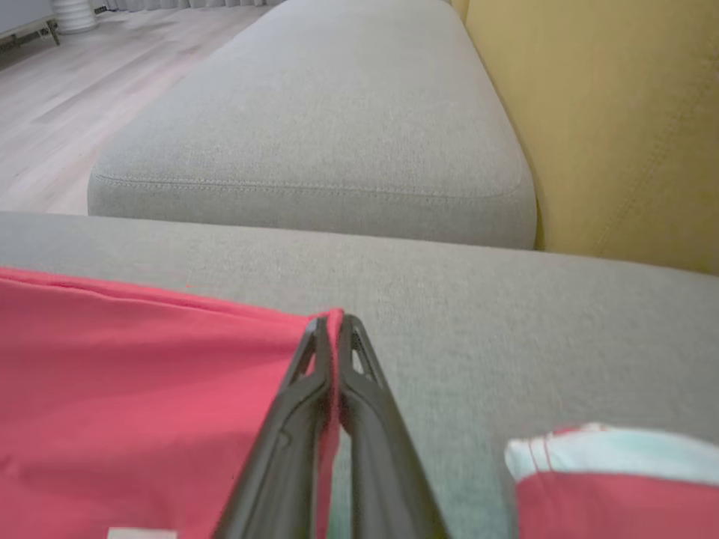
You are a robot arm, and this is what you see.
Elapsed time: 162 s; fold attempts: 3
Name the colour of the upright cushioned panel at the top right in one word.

Yellow

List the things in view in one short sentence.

There is a pinkish-red cloth, a red and white piece of fabric, a dark gripper, grey and yellow upholstery, and a pale wood-look floor.

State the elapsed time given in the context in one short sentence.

The elapsed time is 162 s.

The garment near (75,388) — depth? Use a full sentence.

The picture puts the garment near (75,388) at a depth of 15.2 centimetres.

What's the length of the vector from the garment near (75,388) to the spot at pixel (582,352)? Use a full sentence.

Going straight from the garment near (75,388) to the spot at pixel (582,352) covers 25.0 centimetres.

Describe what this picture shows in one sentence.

A dark gripper pinches the corner of a pinkish-red cloth on a grey upholstered surface, with another piece of fabric lying to the right.

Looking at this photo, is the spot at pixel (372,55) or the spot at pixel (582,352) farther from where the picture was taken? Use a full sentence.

Of the spot at pixel (372,55) and the spot at pixel (582,352), the one sitting further away is the spot at pixel (372,55).

